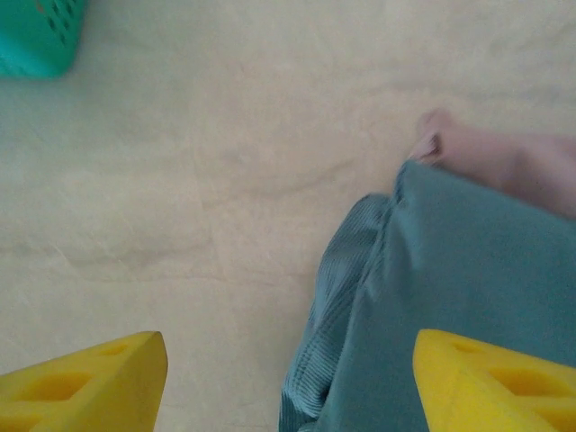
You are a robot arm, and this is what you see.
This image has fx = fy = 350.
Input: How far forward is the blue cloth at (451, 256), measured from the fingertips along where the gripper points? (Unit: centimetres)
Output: 5.9 cm along the approach axis.
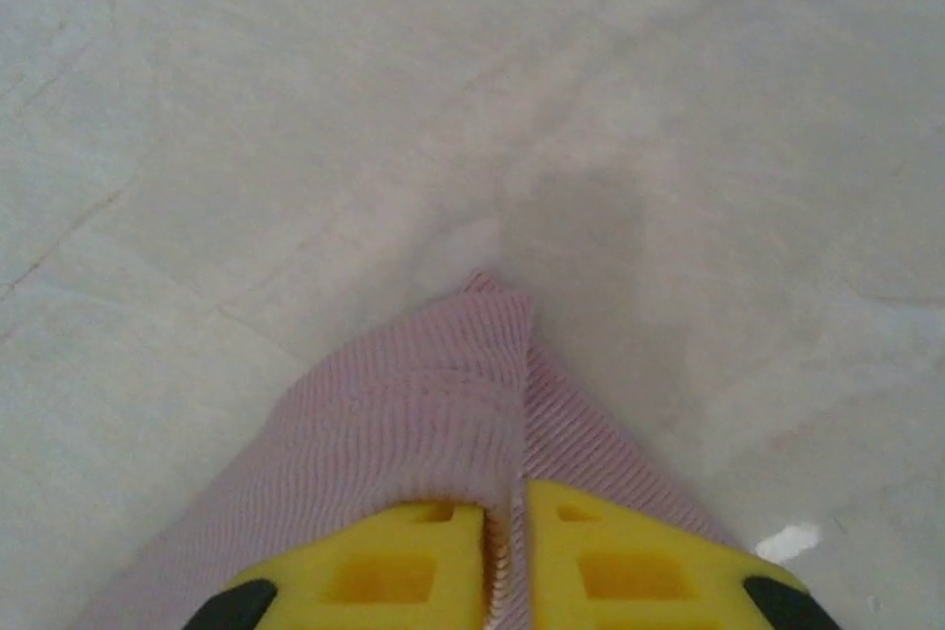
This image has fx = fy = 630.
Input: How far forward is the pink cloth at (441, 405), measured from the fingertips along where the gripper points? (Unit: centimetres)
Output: 1.4 cm along the approach axis.
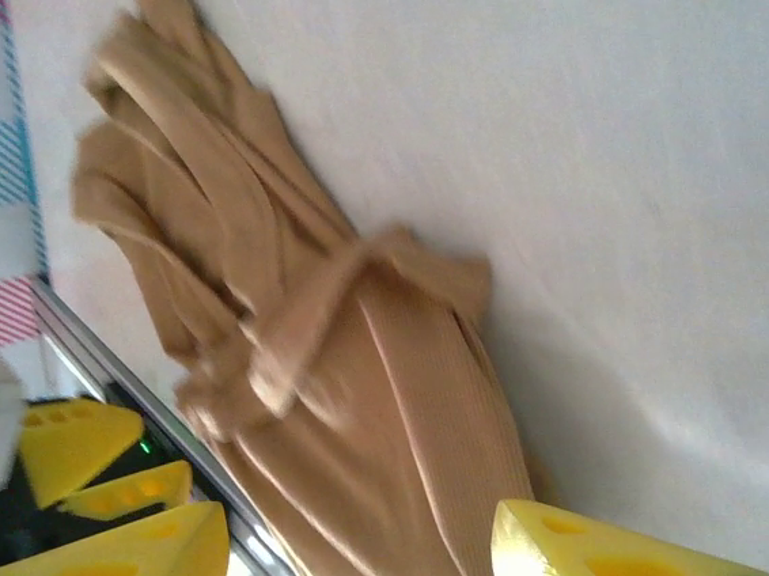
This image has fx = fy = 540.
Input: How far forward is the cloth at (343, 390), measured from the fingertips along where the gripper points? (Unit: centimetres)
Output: 11.6 cm along the approach axis.
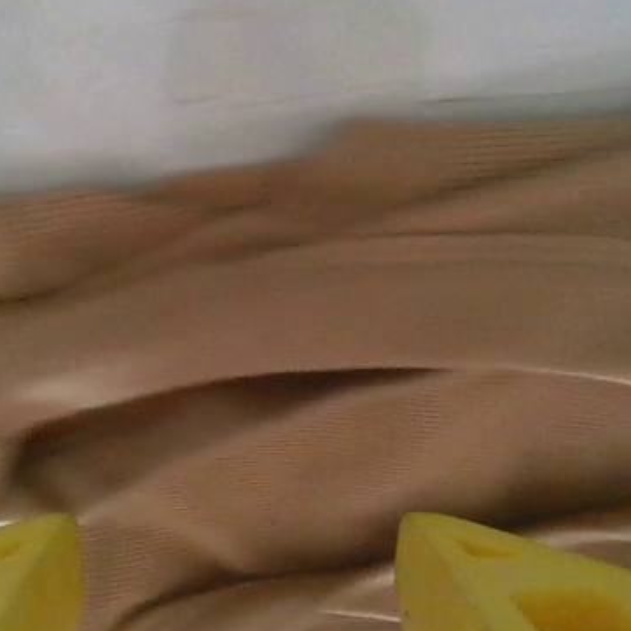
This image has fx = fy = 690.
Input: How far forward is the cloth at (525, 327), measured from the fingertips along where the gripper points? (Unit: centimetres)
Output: 5.0 cm along the approach axis.
